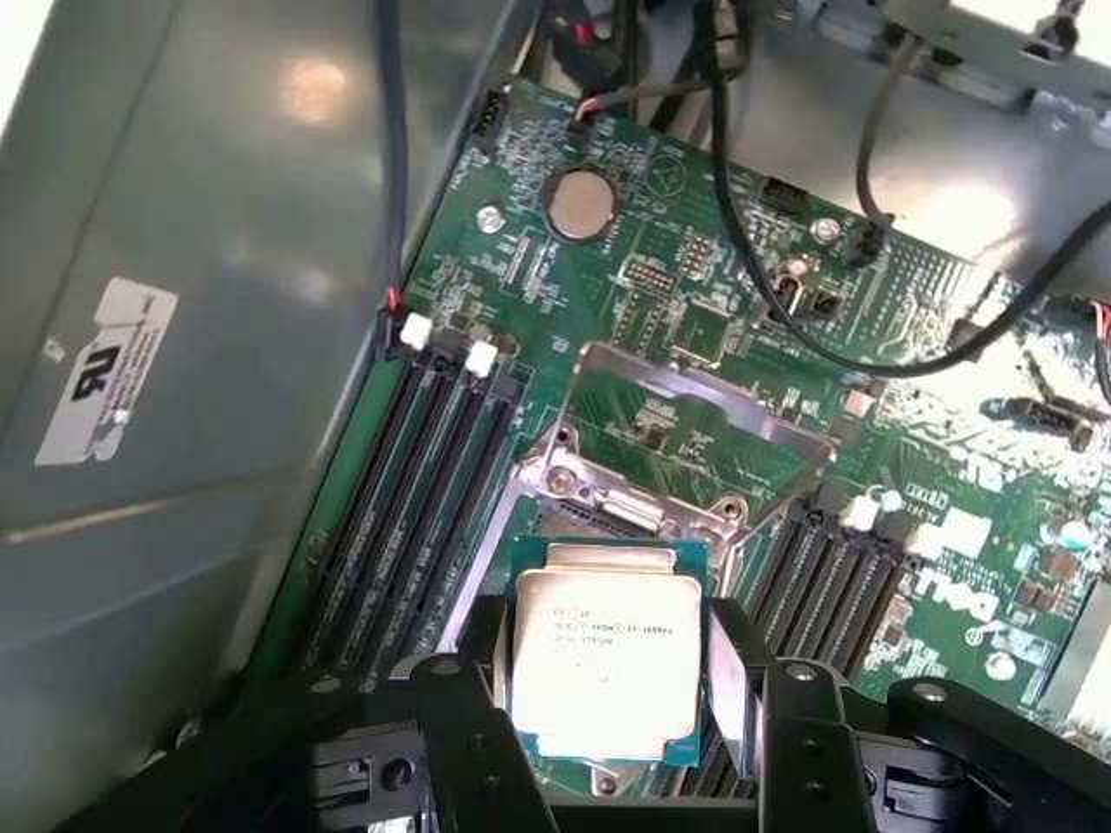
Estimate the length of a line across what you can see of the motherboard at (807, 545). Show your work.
True size ~ 22.9 cm
Edges: (368, 375), (1064, 645)
Apparent size = sqrt((1064 - 368)**2 + (645 - 375)**2) = 747 px
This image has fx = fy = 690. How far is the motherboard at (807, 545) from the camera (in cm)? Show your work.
Distance from the camera = focal length * true size / apparent size = 690 * 22.9 / 747 = 21.2 cm
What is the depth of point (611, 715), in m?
0.141
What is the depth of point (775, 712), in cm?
9.1
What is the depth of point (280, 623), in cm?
22.0
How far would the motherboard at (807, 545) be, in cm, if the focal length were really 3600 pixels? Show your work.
Distance from the camera = focal length * true size / apparent size = 3600 * 22.9 / 747 = 110.4 cm
